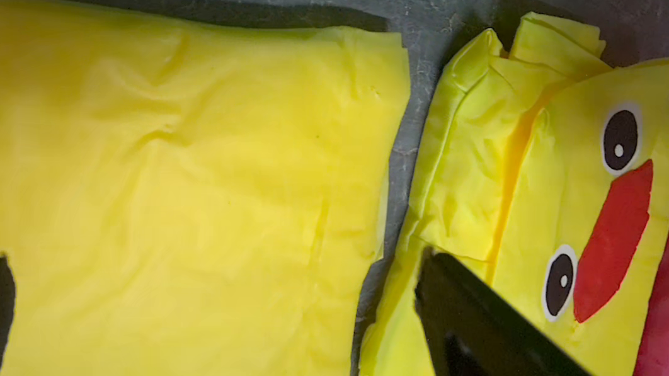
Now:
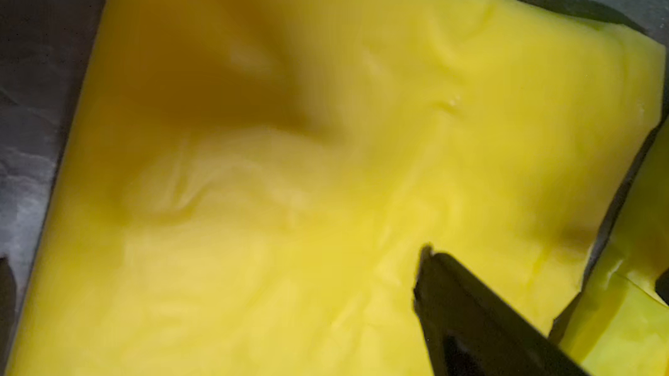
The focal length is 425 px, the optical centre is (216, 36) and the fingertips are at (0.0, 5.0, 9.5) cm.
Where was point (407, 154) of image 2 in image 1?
[130, 184]
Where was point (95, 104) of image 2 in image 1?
out of view
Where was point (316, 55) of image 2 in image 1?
[7, 119]
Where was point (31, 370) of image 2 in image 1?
out of view
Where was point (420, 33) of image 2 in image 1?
[117, 77]
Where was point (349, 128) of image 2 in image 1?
[56, 176]
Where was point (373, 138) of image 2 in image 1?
[90, 178]
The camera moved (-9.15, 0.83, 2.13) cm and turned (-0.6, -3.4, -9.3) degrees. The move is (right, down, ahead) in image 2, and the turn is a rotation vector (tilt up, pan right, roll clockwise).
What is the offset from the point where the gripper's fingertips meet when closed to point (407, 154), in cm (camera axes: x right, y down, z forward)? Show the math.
Same point in image 1: (130, 184)
Lens distortion: small
Without the rotation = (130, 184) rotated by (0.6, 3.4, 9.3) degrees = (134, 164)
Shift in x = 134 − 407 = -273 px
Pixels from centre = 134 − 216 = -82 px
Depth = (focal length × move right − pixels from centre × move ahead) ÷ shift = (425 × (-9.15) − (-82) × 2.13) ÷ (-273) = (-3888.75 − (-174.66)) ÷ (-273) = -3714.09 ÷ (-273) = 13.6 cm
Right of the camera ≈ 6.1 cm
Down from the camera ≈ 3.5 cm
Offset = (right, down, depth) − fingertips = (6.1, 3.5, 13.6) − (0.0, 5.0, 9.5) = (6.1, -1.5, 4.1) cm
Is that point where the fingertips would close? no
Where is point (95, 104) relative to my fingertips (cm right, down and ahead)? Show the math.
Same point in image 1: out of view, so can't triangulate
Depth ≈ 11.3 cm
Right of the camera = (x − centre x) × depth ÷ focal length = (95 − 216) × 11.3 ÷ 425 = -3.2 cm
Down from the camera = (y − centre y) × depth ÷ focal length = (104 − 36) × 11.3 ÷ 425 = 1.8 cm
Offset = (right, down, depth) − fingertips = (-3.2, 1.8, 11.3) − (0.0, 5.0, 9.5) = (-3.2, -3.2, 1.8) cm
Is that point where the fingertips would close? no
